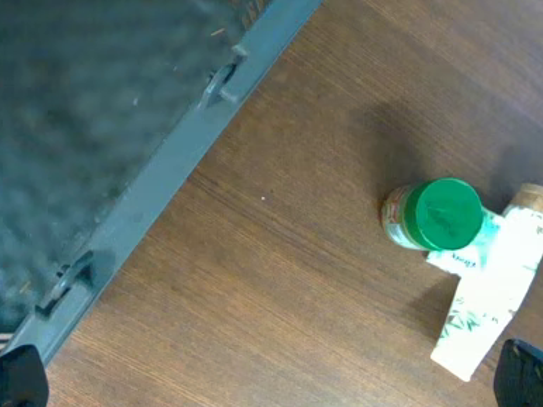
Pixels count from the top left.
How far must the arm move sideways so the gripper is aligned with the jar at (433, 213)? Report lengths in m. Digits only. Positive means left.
-0.142
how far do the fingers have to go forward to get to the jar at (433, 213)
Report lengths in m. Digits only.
0.292
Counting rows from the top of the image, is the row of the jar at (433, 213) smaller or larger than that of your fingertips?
smaller
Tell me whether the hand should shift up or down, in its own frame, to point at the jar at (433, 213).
down
